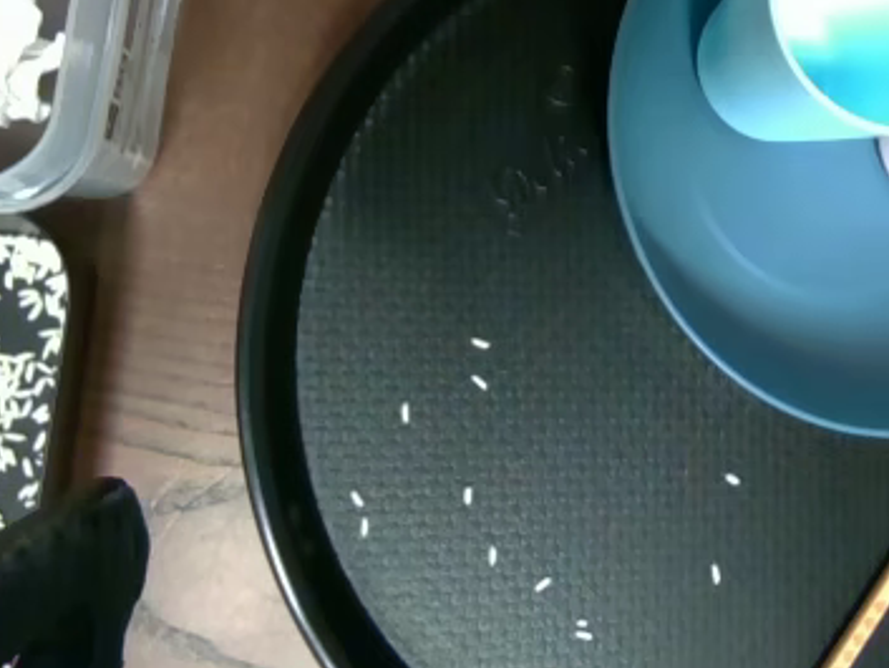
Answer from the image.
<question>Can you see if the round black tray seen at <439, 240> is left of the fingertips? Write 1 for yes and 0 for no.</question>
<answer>1</answer>
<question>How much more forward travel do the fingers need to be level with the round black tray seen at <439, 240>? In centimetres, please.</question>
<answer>18.2 centimetres.</answer>
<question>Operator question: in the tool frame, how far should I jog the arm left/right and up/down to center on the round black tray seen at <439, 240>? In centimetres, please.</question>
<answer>Left by 3.2 centimetres; down by 5.6 centimetres.</answer>
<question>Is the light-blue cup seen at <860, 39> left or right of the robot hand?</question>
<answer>Right.</answer>
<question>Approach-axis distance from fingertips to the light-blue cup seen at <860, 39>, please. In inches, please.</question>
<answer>7.7 inches.</answer>
